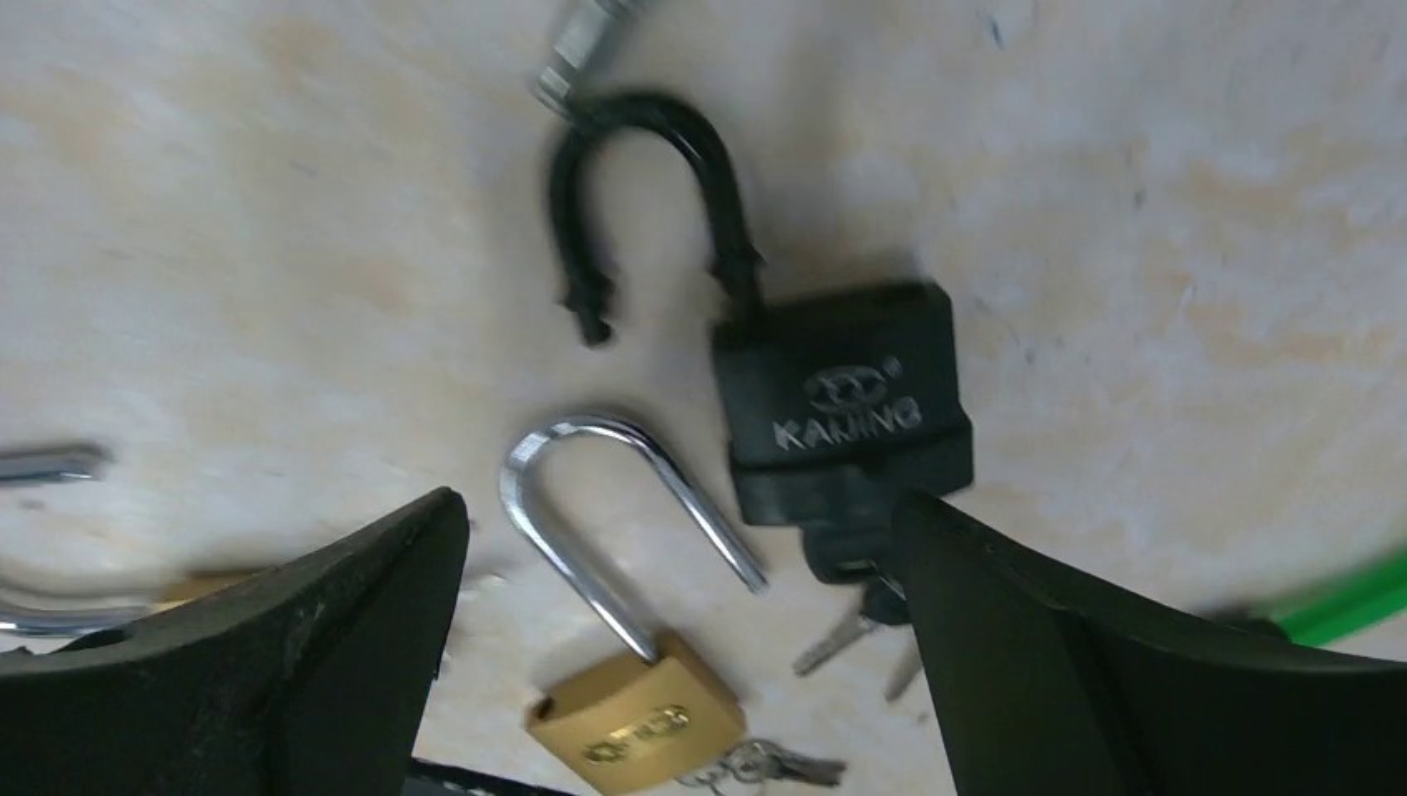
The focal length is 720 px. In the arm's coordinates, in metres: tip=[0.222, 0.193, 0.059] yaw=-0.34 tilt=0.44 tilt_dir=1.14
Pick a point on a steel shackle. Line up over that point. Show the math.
Steel shackle: at (618, 430)
Spot straight below the gripper: (680, 415)
Error right in the picture ≈ -0.015 m
Error up in the picture ≈ -0.002 m
Picture right, in the arm's axes = (cos(yaw), sin(yaw)) = (cos(-0.34), sin(-0.34)) = (0.943, -0.333)
Picture up, in the arm's axes = (-sin(yaw), cos(yaw)) = (0.333, 0.943)
Move = error right * picture right + error up * picture up = -0.015 * (0.943, -0.333) + (-0.002) * (0.333, 0.943) = (-0.015, 0.003) m
New position = tip + move = (0.222, 0.193) + (-0.015, 0.003) = (0.207, 0.196) m
Distance to move = sqrt((-0.015)^2 + 0.003^2) = 0.015 m
Already lined up (within 0.02 m)? 0.015 < 0.02, so yes
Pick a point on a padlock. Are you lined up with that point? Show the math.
Padlock: at (637, 720)
Spot straight below the gripper: (680, 415)
Error right in the picture ≈ -0.013 m
Error up in the picture ≈ -0.101 m
Picture right, in the arm's axes = (cos(yaw), sin(yaw)) = (cos(-0.34), sin(-0.34)) = (0.943, -0.333)
Picture up, in the arm's axes = (-sin(yaw), cos(yaw)) = (0.333, 0.943)
Move = error right * picture right + error up * picture up = -0.013 * (0.943, -0.333) + (-0.101) * (0.333, 0.943) = (-0.046, -0.091) m
New position = tip + move = (0.222, 0.193) + (-0.046, -0.091) = (0.176, 0.102) m
Distance to move = sqrt((-0.046)^2 + (-0.091)^2) = 0.102 m
Lined up (within 0.02 m)? 0.102 >= 0.02, so no
